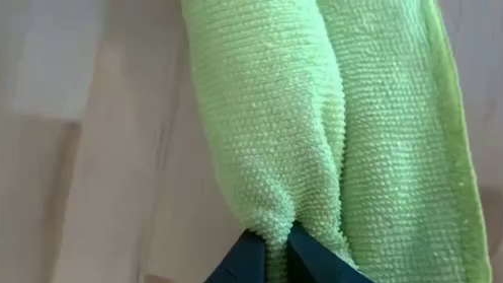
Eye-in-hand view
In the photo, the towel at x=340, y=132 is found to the right of the gripper.
